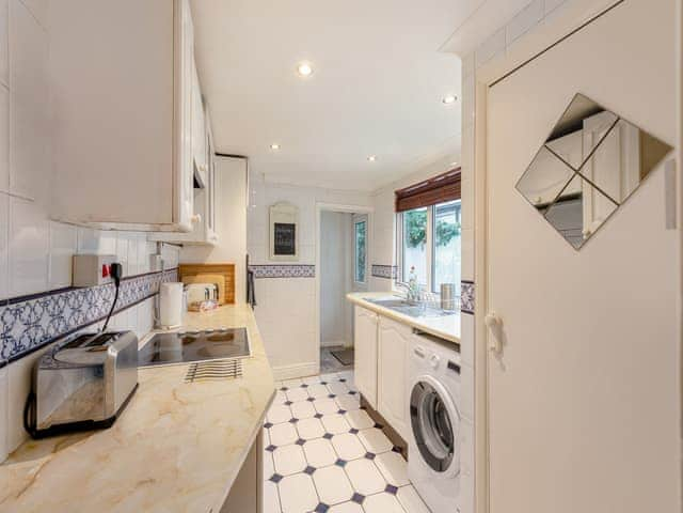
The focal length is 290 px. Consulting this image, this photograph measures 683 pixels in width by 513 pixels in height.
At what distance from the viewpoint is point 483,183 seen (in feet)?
3.78

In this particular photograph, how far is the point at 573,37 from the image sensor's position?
846 mm

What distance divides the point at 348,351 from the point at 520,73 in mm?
3613

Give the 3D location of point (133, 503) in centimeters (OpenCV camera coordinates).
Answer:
(-34, 41, 48)

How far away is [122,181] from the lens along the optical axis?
2.40 feet

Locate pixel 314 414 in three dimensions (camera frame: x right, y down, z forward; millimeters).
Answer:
(-224, 1295, 2373)

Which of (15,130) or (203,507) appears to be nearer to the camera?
(203,507)

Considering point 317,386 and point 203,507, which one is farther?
point 317,386

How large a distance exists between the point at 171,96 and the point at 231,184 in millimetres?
1722

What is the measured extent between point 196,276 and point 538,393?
2.29m

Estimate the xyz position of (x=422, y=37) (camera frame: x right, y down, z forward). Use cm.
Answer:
(32, -86, 114)

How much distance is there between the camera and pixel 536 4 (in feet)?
3.20

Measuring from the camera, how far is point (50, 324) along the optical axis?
707 mm

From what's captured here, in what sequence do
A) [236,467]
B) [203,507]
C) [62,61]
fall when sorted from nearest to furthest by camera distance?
[203,507]
[236,467]
[62,61]

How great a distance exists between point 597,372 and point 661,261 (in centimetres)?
33

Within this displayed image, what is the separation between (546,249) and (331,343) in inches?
143

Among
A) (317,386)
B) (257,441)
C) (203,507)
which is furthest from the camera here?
(317,386)

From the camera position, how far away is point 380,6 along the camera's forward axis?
992mm

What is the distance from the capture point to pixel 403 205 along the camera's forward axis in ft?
9.75

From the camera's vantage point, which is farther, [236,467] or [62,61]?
[62,61]

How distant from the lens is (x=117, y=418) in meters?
0.72

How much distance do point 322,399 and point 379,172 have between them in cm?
225

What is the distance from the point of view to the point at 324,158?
100 inches
